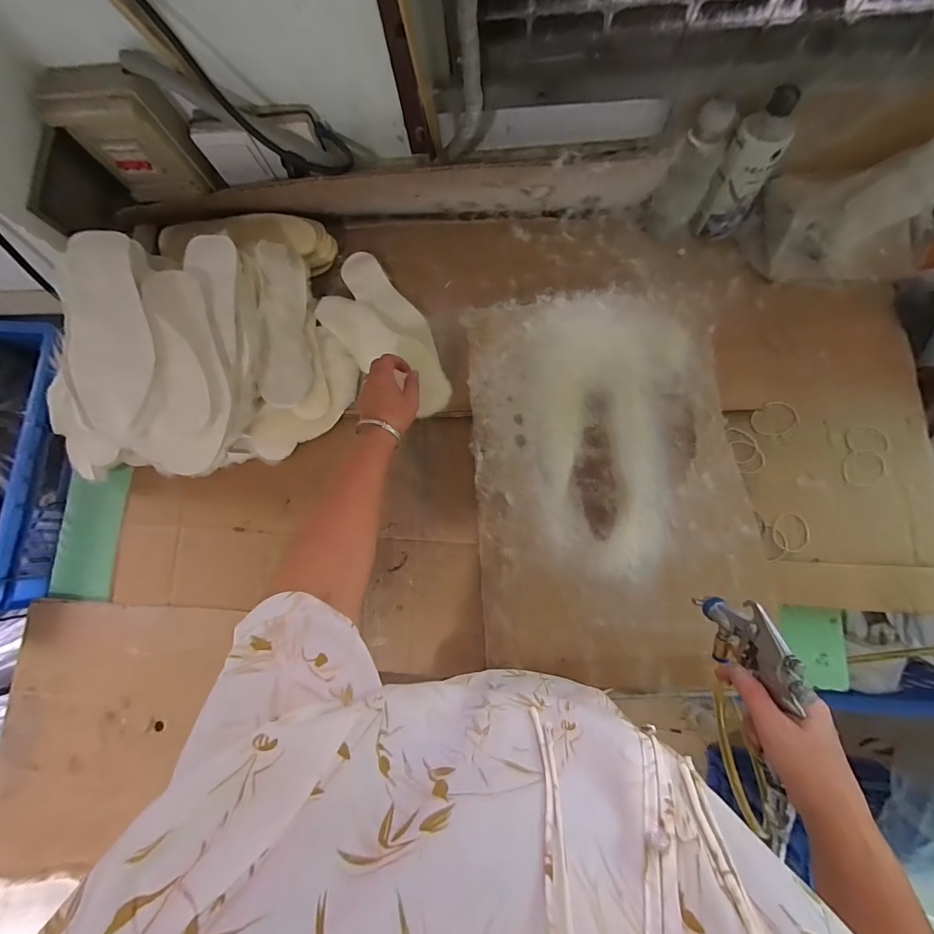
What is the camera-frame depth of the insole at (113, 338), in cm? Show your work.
Edges: (109, 231), (119, 445)
Real size parallel to the image plane ≈ 24.7 cm
Apparent size = √((119 − 109)² + (445 − 231)²) = 214 px
Focal length ≈ 400 px
Depth = focal length × real size ÷ apparent size = 400 × 24.7 ÷ 214 = 46.2 cm
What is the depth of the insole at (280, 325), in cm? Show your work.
Edges: (281, 244), (287, 408)
Real size parallel to the image plane ≈ 24.7 cm
Apparent size = √((287 − 281)² + (408 − 244)²) = 164 px
Depth = focal length × real size ÷ apparent size = 400 × 24.7 ÷ 164 = 60.2 cm
